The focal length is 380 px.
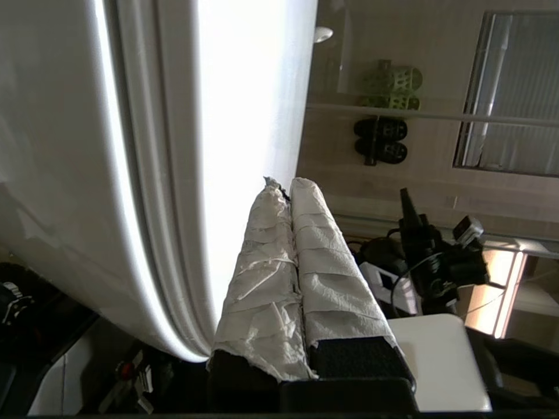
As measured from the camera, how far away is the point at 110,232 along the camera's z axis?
20.2 cm

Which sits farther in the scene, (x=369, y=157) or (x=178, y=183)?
(x=369, y=157)

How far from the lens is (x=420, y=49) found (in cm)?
165.0

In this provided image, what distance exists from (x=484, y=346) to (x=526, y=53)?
161.8cm

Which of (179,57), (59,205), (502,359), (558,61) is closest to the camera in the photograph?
(179,57)

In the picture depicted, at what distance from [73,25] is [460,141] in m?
1.806

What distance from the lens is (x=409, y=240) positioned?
0.734m

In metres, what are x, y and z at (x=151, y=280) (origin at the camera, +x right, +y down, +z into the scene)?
(-0.078, 0.043, 0.224)

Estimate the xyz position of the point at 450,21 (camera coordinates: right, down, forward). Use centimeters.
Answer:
(69.6, -77.2, 160.5)

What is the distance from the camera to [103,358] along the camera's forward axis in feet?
1.611

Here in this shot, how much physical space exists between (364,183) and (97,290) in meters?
1.668

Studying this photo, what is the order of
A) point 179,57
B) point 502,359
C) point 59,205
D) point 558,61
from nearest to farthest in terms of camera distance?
point 179,57 → point 59,205 → point 502,359 → point 558,61

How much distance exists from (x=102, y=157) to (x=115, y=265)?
0.238 feet

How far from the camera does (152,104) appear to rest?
6.63 inches

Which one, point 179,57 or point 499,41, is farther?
point 499,41

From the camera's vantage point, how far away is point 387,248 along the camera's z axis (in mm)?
760

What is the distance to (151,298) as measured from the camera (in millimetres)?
232

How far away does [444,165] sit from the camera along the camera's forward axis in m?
1.752

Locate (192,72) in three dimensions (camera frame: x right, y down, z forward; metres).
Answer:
(-0.039, -0.060, 0.165)

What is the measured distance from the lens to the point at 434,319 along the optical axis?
0.458m

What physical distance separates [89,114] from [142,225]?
0.214 ft

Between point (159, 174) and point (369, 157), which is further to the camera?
point (369, 157)

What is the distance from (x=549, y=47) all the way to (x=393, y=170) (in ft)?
2.448
